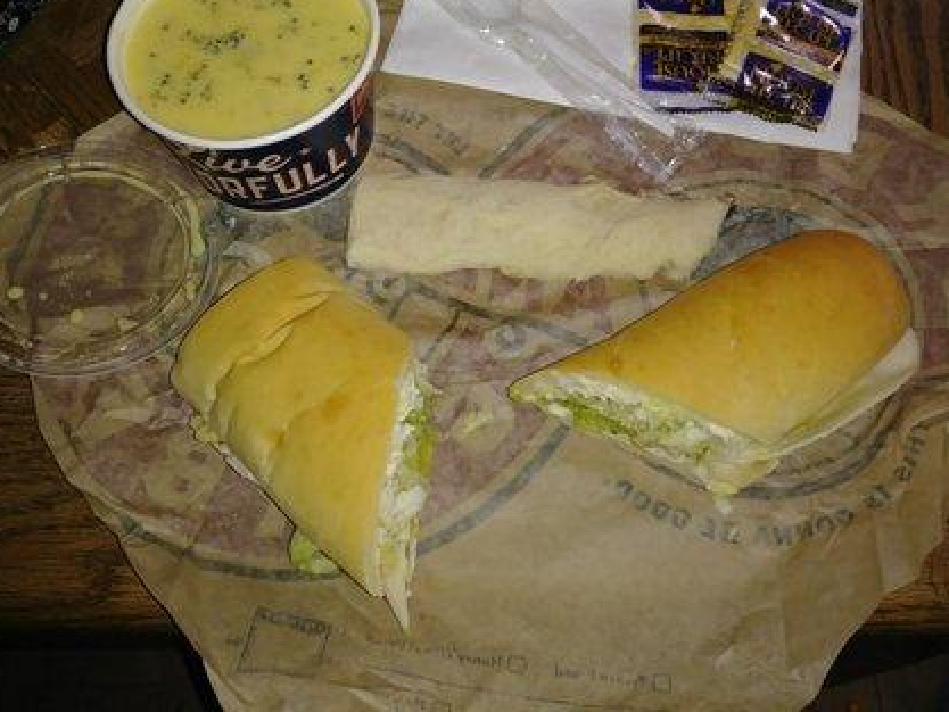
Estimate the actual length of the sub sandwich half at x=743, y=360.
It's 5.6 inches long.
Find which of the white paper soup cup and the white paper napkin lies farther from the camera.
Farther: the white paper napkin
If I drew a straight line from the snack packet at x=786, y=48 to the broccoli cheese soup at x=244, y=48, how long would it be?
Straight line: 9.0 inches.
